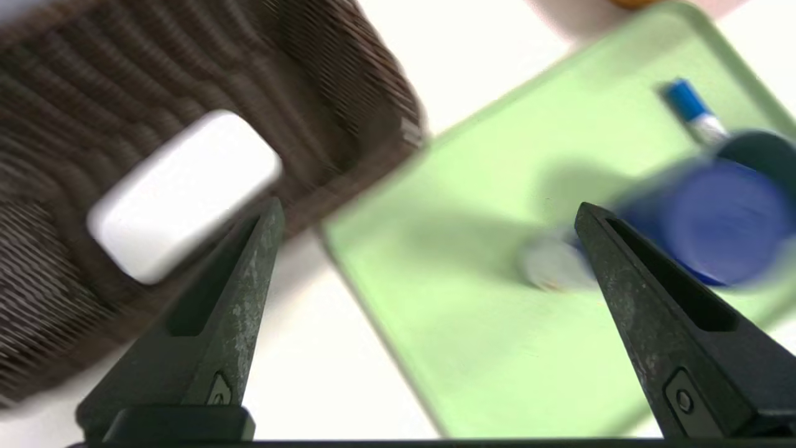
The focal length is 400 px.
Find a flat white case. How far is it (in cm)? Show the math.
Pixel: (186, 193)
Edge pixels: (110, 256), (257, 134)
Span in pixels = sqrt((257 - 110)^2 + (256 - 134)^2) = 191 px
Physical span ≈ 13.2 cm
Distance from the camera = focal length * physical span / span in pixels = 400 * 13.2 / 191 = 27.6 cm
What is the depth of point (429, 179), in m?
0.332
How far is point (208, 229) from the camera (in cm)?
28.2
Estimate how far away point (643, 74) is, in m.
0.353
